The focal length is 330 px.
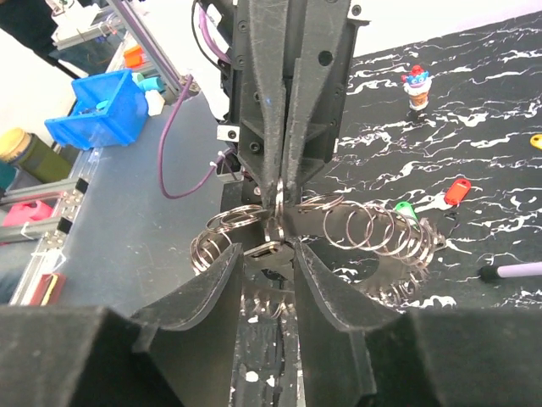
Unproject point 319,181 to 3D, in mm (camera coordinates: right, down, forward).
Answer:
(84, -43, 579)

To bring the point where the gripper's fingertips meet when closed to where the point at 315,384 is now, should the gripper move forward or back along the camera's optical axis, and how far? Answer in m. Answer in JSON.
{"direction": "back", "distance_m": 0.057}

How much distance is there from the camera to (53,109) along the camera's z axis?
7.896ft

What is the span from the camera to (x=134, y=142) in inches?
32.69

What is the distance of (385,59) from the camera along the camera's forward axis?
681 mm

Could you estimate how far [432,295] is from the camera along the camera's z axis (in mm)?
428

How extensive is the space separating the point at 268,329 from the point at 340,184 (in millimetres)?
260

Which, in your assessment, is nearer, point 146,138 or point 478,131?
point 478,131

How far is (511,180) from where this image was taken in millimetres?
470

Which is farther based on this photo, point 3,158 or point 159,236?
point 3,158

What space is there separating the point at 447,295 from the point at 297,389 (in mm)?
227

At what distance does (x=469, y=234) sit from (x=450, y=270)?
60 millimetres

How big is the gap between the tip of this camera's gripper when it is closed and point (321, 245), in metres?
0.378

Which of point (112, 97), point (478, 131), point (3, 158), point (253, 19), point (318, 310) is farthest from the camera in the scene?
point (3, 158)

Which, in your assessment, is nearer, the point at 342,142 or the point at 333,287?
the point at 333,287

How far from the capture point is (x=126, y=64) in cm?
100.7

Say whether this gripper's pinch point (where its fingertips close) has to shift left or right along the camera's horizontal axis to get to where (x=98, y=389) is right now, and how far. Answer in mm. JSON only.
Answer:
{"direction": "left", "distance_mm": 18}

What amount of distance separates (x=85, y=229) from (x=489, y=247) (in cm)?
75.5

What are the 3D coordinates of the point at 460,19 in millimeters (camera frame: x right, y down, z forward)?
(383, -379, 666)

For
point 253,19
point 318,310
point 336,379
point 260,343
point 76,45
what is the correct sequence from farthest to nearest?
1. point 76,45
2. point 260,343
3. point 253,19
4. point 318,310
5. point 336,379

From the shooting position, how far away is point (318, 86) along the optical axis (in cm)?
16.1

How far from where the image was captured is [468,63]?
606 mm

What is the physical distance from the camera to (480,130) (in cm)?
52.8

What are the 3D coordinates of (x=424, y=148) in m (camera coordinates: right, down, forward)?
(0.252, -0.095, 0.543)

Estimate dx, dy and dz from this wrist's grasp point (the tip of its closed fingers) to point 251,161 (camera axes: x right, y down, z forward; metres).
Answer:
(-0.010, -0.047, 0.053)

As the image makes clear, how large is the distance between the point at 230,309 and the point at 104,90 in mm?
922

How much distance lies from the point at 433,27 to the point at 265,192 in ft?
2.398
